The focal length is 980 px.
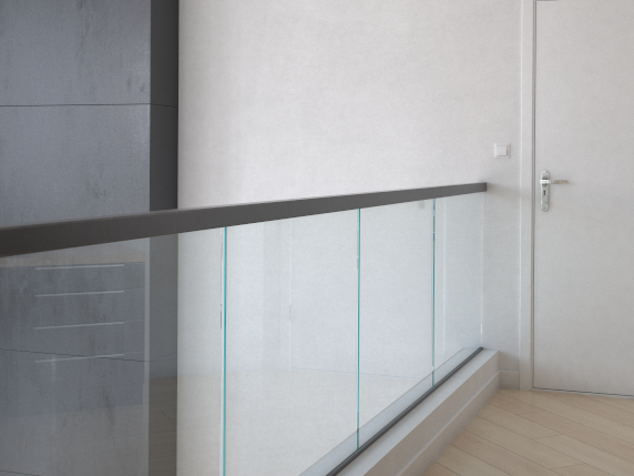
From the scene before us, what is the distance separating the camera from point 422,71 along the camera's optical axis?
5329 millimetres

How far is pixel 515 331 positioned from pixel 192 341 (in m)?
3.23

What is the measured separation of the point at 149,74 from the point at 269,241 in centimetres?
315

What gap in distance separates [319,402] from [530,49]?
8.97ft

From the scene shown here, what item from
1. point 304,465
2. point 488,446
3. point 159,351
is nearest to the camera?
point 159,351

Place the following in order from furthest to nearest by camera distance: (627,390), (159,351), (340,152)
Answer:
(340,152), (627,390), (159,351)

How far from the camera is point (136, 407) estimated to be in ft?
6.94

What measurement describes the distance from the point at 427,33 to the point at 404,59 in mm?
190

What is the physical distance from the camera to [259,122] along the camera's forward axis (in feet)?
18.7

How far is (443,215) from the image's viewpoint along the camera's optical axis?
4.49 meters

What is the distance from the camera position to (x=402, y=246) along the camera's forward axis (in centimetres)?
389

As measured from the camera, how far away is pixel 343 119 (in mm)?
5523

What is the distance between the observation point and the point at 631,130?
4.95m

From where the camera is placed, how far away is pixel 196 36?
19.1 ft

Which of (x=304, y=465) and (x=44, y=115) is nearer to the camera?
(x=304, y=465)

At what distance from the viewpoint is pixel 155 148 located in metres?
5.69

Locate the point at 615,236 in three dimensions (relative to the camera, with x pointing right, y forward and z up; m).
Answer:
(1.54, 5.02, 0.00)

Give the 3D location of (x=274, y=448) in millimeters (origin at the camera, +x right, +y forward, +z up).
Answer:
(-117, 2790, -582)

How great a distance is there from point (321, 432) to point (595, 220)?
8.16ft

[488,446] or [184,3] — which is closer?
[488,446]

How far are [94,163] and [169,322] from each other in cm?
373

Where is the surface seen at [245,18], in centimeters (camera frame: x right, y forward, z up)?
(-42, 570, 128)
